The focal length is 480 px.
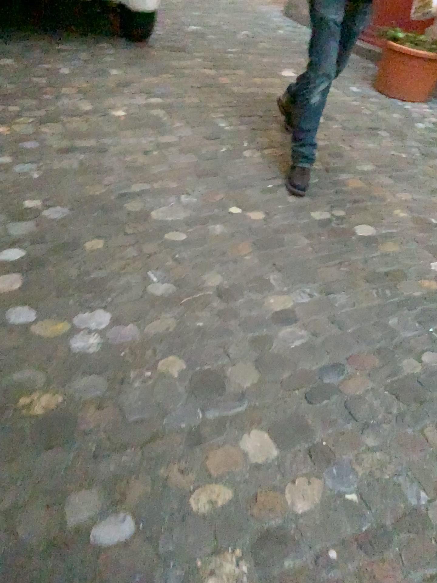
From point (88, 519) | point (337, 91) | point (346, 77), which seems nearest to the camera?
point (88, 519)

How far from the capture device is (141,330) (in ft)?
4.95

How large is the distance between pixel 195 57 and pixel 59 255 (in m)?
2.77

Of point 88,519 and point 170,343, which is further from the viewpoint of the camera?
point 170,343

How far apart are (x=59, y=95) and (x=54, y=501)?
2.48 meters

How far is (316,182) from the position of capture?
246cm

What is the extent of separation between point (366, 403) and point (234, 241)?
836mm

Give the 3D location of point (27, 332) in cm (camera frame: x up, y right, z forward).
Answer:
(-14, -57, 144)

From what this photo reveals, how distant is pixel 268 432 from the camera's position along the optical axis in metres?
1.29

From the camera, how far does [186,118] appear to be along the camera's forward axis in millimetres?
2863

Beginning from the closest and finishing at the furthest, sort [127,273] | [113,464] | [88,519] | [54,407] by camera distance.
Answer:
1. [88,519]
2. [113,464]
3. [54,407]
4. [127,273]

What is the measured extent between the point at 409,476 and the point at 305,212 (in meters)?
1.28

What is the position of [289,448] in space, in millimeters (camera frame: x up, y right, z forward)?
(-427, 187, 1260)

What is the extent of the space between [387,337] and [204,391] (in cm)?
68

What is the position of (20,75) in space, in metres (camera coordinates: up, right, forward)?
(1.33, -1.25, 3.06)

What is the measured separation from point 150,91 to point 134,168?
43.1 inches

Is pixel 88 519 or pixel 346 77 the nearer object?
pixel 88 519

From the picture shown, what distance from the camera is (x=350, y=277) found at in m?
1.88

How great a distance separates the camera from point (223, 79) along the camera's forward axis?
352 centimetres

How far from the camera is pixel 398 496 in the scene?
1.20 m

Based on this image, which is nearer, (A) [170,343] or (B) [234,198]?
(A) [170,343]

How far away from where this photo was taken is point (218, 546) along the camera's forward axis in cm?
105

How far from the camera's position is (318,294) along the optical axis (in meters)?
1.77
